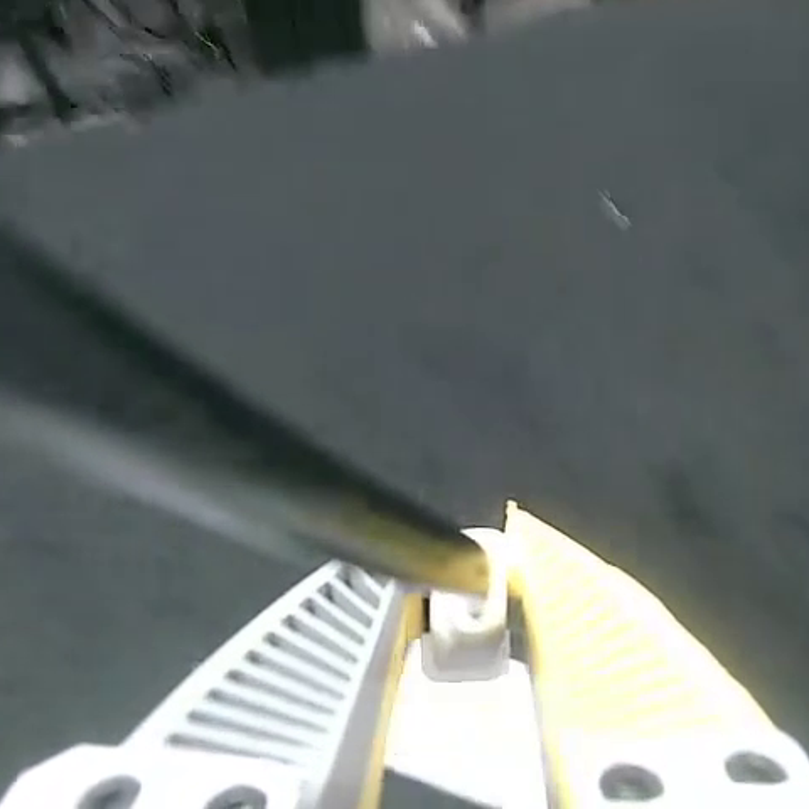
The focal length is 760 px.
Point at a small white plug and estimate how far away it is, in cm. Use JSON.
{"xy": [464, 632], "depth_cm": 11.1}
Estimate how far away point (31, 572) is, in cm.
21.9
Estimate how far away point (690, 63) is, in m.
0.332
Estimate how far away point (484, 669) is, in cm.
11.5
